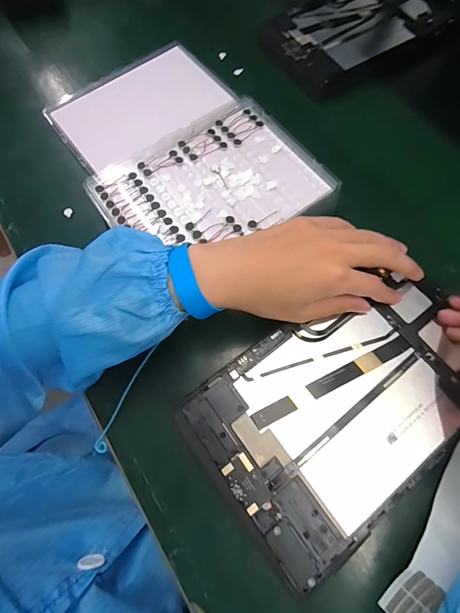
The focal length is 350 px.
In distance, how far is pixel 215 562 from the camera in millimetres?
295

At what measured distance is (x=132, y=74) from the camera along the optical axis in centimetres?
47.3

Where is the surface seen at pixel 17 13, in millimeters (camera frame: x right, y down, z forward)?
(-337, -469, 534)

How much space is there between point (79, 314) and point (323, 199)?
254mm

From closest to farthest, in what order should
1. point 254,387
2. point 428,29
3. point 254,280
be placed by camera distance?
point 254,280 → point 254,387 → point 428,29

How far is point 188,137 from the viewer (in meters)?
0.384

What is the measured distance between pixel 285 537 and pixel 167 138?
1.282ft

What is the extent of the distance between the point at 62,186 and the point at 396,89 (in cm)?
49.6

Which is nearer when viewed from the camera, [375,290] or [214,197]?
[375,290]

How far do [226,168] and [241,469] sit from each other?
29.0cm

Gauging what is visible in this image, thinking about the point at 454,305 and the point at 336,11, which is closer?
the point at 454,305

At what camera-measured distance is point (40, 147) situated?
0.452m

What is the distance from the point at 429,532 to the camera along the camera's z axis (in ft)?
0.902

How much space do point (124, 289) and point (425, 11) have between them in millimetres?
581

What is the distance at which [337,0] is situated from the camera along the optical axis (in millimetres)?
469

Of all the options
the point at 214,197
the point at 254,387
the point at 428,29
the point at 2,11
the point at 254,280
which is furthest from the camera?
the point at 2,11

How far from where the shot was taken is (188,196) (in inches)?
14.17

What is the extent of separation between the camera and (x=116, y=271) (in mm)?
261

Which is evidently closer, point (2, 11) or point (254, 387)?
point (254, 387)

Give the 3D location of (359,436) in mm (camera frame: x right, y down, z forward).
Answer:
(102, 99, 272)

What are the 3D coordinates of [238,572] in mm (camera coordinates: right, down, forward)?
(9, 210, 294)

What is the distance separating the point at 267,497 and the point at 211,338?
155 mm

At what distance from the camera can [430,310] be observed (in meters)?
0.294
